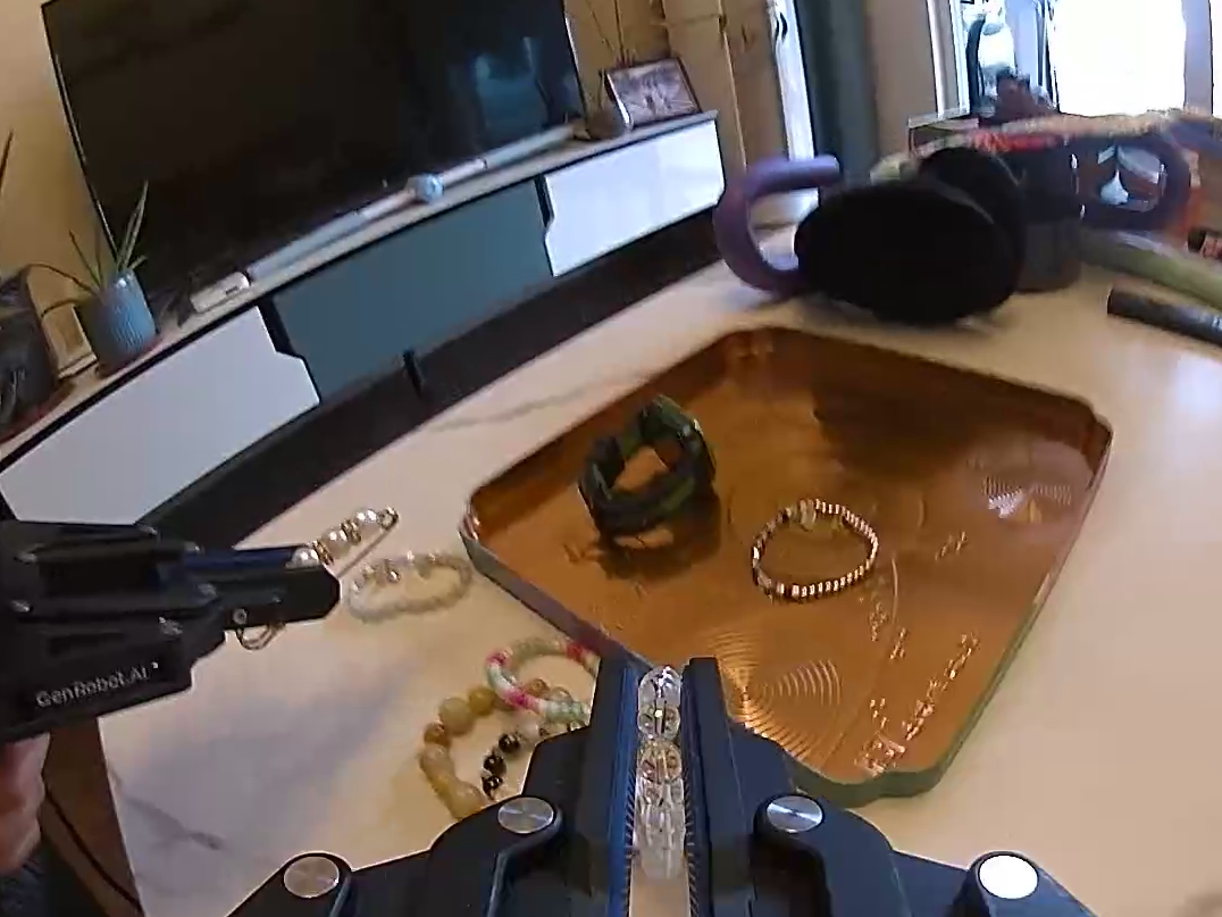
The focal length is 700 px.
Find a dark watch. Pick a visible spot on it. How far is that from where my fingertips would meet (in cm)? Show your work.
Where the fingertips would meet: pixel (663, 688), depth ≈ 12.9 cm
Dark watch: pixel (664, 427), depth ≈ 33.1 cm
Forward = object depth − fingertip depth = 33.1 − 12.9 = 20.2 cm
Right of the fingertips ≈ 0.2 cm
Down from the fingertips ≈ -6.9 cm
Total distance = √(forward² + right² + down²) = √(20.2² + 0.2² + (-6.9)²) = 21.3 cm
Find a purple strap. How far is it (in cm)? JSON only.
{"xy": [772, 176], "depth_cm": 48.3}
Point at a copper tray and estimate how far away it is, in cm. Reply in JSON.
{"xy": [974, 474], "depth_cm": 31.4}
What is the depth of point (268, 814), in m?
0.224
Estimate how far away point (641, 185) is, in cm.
149.1
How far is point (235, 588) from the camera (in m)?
0.189
